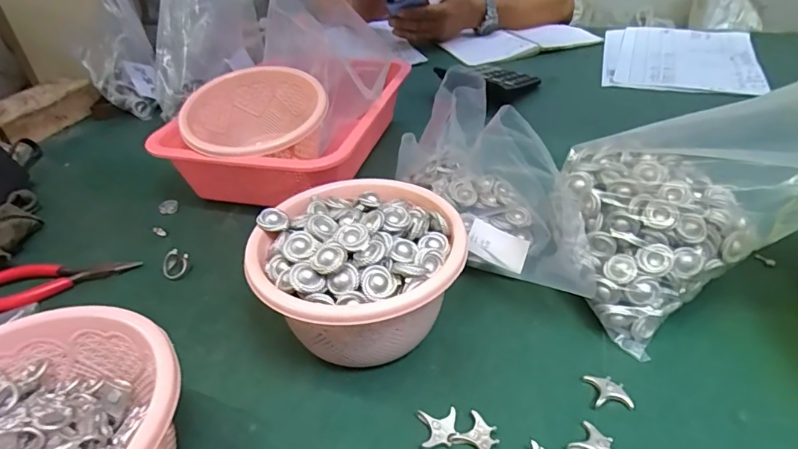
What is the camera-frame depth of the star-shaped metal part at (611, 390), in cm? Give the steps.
Opposite edges: (582, 377), (634, 408)
Real size across the view ≈ 4.0 cm
Size in the image = sqrt((634 - 582)^2 + (408 - 377)^2) = 61 px
Focal length ≈ 470 px
Distance from the camera = focal length * real size / size in the image = 470 * 4.0 / 61 = 30.8 cm
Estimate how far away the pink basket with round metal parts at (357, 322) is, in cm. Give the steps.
Opposite edges: (242, 266), (464, 266)
Real size across the view ≈ 16.5 cm
Size in the image = 464 - 242 = 222 px
Distance from the camera = focal length * real size / size in the image = 470 * 16.5 / 222 = 34.9 cm
